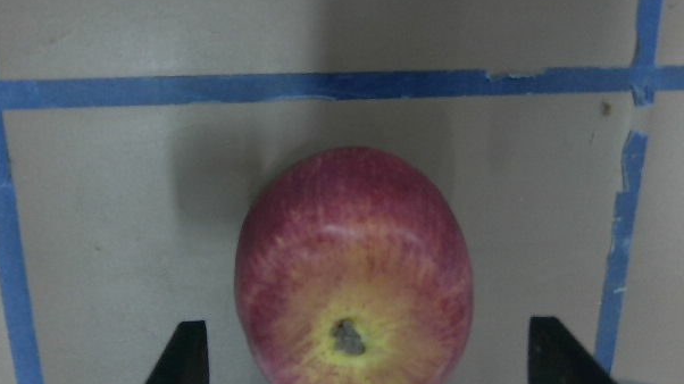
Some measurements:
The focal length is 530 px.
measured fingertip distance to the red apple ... 3 centimeters
